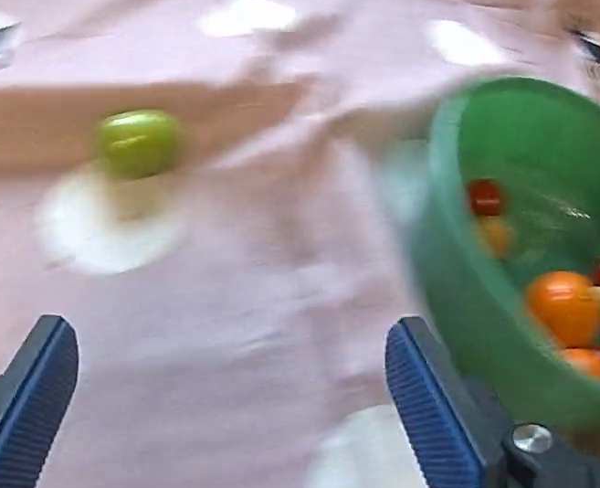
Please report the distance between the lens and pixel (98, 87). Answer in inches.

10.5

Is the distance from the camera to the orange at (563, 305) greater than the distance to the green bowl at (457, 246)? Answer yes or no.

Yes.

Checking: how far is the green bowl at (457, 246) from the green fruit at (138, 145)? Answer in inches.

6.2

